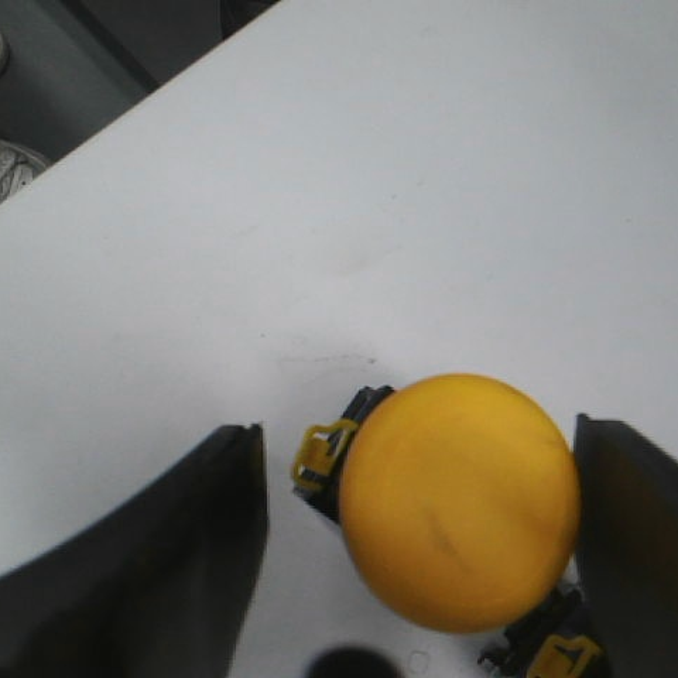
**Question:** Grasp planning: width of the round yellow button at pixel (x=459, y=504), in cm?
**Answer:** I'd put it at 3.8 cm.

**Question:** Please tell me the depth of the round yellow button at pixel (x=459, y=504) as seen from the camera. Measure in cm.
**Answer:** About 10.6 cm from the camera.

